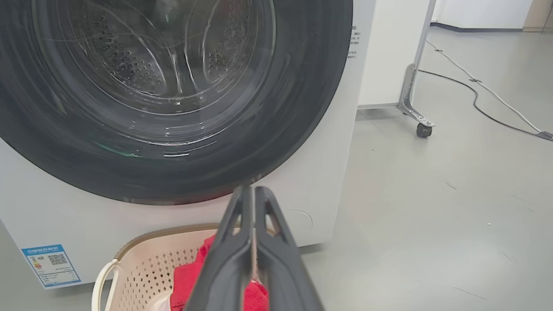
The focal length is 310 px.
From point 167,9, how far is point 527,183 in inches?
40.49

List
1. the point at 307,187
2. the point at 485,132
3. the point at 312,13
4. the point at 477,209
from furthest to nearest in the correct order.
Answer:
the point at 485,132 → the point at 477,209 → the point at 307,187 → the point at 312,13

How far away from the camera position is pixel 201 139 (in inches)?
16.82

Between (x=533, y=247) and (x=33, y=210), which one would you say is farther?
(x=533, y=247)

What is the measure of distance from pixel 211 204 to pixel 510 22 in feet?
10.644

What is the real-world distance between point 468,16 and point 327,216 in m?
2.899

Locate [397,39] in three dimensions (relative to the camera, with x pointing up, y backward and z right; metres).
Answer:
(0.396, -1.093, 0.411)

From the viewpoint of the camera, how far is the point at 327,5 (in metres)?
0.366

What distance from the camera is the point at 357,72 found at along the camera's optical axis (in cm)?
46.0

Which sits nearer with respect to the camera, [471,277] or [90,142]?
[90,142]

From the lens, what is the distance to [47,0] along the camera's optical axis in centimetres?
32.0

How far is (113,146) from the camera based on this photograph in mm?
390

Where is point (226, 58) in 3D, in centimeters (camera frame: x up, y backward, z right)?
(13.5, -43.3, -7.0)

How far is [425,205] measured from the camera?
803 mm

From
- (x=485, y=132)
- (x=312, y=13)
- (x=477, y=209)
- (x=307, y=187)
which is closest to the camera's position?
(x=312, y=13)

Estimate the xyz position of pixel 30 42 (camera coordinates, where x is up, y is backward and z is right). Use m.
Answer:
(0.127, -0.322, -0.277)

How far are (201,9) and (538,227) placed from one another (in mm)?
878

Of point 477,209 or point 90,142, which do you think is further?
point 477,209

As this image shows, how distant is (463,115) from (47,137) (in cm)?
139.7

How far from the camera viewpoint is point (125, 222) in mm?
473

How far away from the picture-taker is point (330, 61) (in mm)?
400

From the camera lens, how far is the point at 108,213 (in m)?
0.458

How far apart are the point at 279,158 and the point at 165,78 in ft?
0.651
